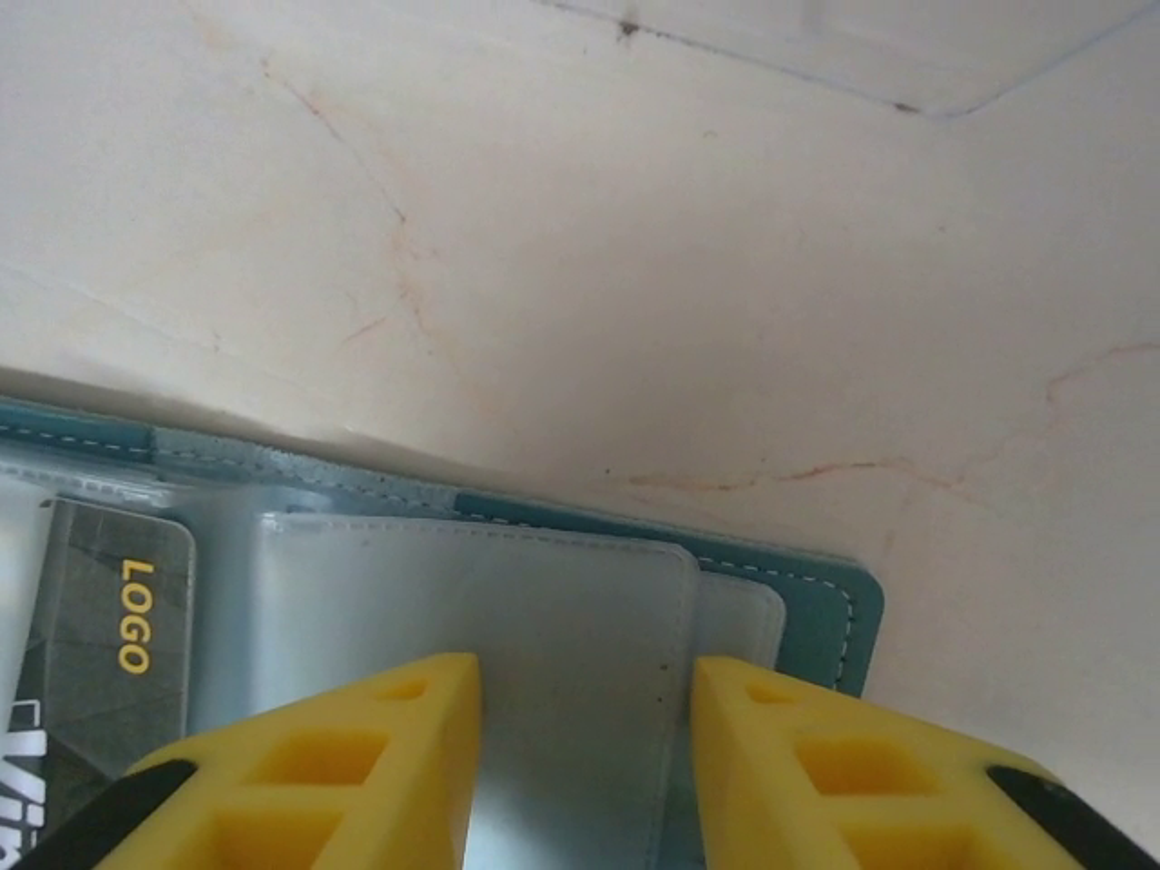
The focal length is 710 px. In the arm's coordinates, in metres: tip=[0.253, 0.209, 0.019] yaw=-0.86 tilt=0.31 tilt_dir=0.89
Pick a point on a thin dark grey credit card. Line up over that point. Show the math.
Thin dark grey credit card: at (106, 657)
Where the gripper would land: (587, 687)
Offset right in the picture ≈ -0.063 m
Offset up in the picture ≈ 0.003 m
Picture right, in the arm's axes = (cos(yaw), sin(yaw)) = (cos(-0.86), sin(-0.86)) = (0.652, -0.758)
Picture up, in the arm's axes = (-sin(yaw), cos(yaw)) = (0.758, 0.652)
Move = offset right * picture right + offset up * picture up = -0.063 * (0.652, -0.758) + 0.003 * (0.758, 0.652) = (-0.039, 0.050) m
New position = tip + move = (0.253, 0.209) + (-0.039, 0.050) = (0.214, 0.259) m
Length of the move = sqrt((-0.039)^2 + 0.050^2) = 0.063 m
Lined up before the move (within 0.02 m)? 0.063 >= 0.02, so no
